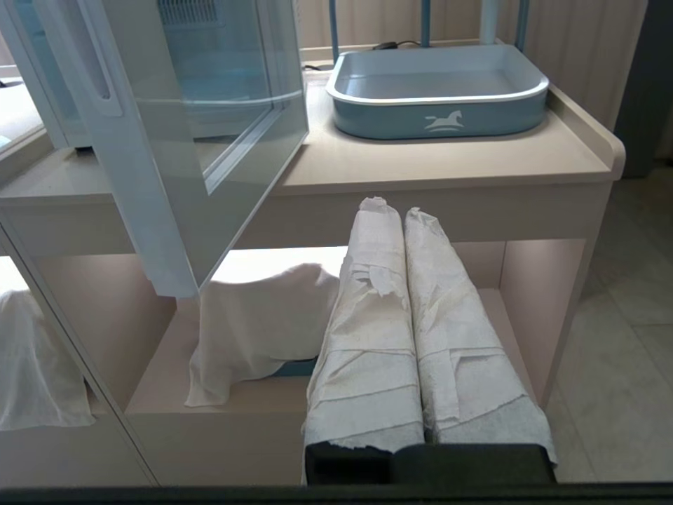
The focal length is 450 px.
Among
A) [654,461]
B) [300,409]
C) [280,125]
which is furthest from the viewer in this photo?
[654,461]

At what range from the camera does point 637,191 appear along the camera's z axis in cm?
203.8

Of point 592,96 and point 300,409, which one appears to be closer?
point 300,409

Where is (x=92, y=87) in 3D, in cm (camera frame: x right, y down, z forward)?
(-15.1, -10.3, 29.3)

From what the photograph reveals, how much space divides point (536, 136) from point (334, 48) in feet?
1.812

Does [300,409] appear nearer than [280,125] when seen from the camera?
No

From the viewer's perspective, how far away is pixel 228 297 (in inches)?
33.63

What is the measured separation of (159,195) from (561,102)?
24.21 inches

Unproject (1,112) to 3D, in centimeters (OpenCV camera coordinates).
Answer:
(-67.0, -28.0, 95.0)

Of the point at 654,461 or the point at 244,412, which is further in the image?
the point at 654,461

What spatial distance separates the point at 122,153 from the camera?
0.318 metres

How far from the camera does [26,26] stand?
24.59 inches

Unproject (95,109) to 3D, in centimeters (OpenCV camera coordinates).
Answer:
(-15.4, -9.2, 30.2)

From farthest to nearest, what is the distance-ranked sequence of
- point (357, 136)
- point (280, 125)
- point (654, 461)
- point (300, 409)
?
point (654, 461)
point (300, 409)
point (357, 136)
point (280, 125)

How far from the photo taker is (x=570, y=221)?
1.981 feet

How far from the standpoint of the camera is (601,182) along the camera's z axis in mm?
565

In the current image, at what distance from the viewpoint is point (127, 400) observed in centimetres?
94.0

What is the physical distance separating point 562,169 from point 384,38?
73.4 cm

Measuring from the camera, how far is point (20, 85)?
113.8cm

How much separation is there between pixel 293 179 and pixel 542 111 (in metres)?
0.391

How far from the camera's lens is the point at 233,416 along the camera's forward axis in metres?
0.908

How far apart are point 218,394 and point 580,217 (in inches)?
28.62

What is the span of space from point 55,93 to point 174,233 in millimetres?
472
